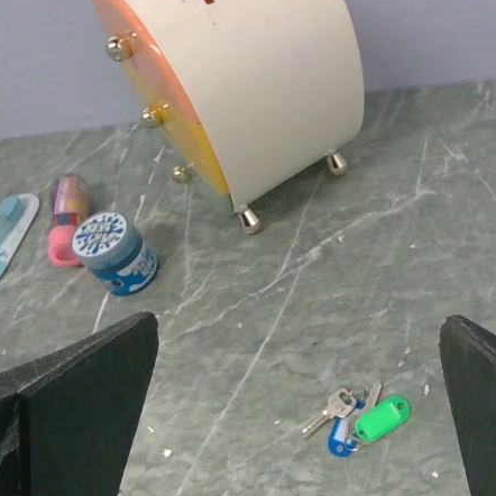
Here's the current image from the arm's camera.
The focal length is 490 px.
Question: What gripper opening do I need for the round blue tin seen at (111, 250)?
(1) 0.06 m (2) 0.03 m (3) 0.20 m (4) 0.11 m
Answer: (1) 0.06 m

Question: length the round blue tin seen at (111, 250) please
(1) 0.09 m (2) 0.18 m
Answer: (1) 0.09 m

Question: Which one is farther, camera-wise: the round blue tin seen at (111, 250) or the blue key tag seen at (342, 444)?
(1) the blue key tag (2) the round blue tin
Answer: (2) the round blue tin

